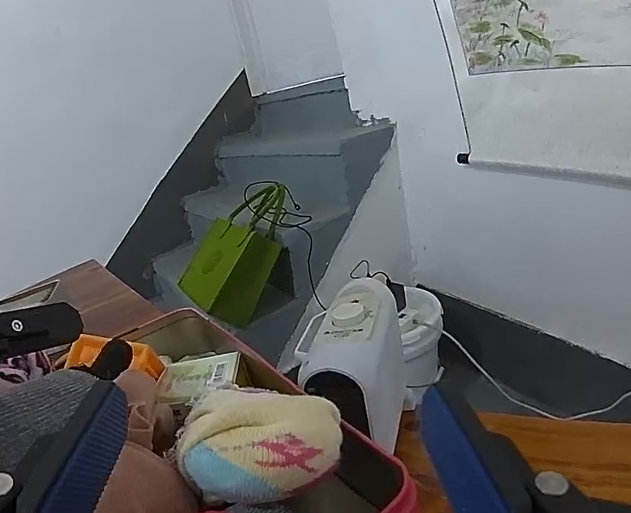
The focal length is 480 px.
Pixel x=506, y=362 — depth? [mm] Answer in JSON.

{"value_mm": 1259}

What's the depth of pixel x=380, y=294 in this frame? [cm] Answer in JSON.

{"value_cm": 64.1}

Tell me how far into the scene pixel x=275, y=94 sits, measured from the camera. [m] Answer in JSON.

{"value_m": 1.930}

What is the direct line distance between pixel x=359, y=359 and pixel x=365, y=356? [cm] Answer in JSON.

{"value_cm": 1.2}

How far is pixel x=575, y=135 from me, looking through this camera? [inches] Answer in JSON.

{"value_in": 33.9}

